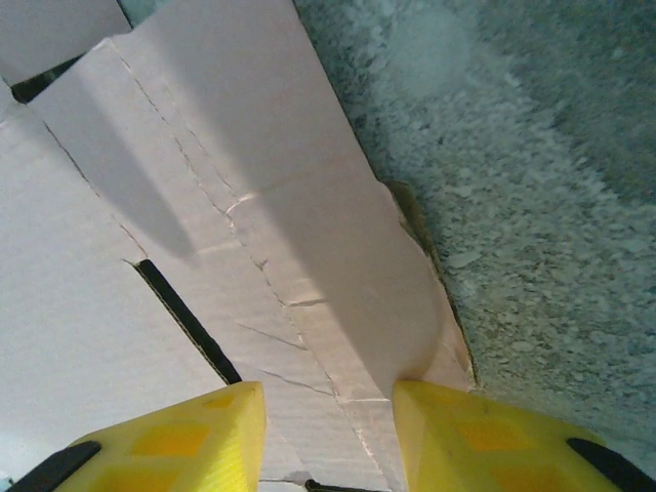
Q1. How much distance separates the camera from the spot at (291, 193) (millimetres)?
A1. I'd estimate 75 mm.

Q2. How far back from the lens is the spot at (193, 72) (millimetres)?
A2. Maybe 69 mm.

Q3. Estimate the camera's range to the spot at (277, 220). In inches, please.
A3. The camera is 3 in from the spot at (277, 220).

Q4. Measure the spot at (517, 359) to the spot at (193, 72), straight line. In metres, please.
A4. approx 0.08 m

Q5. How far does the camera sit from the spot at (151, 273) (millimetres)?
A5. Around 102 mm.

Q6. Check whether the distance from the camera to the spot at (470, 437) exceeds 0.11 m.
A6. Nope

